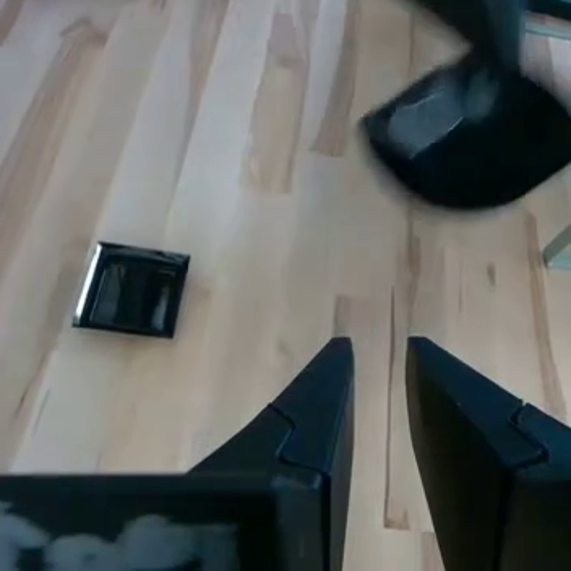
**Question:** Set the gripper width for the angular black mini plate at <128, 300>: how wide is it? Use cm.
**Answer:** About 6.1 centimetres.

**Question:** Checking: how far is the angular black mini plate at <128, 300> from my camera right now? Use cm.
**Answer:** About 34.6 centimetres.

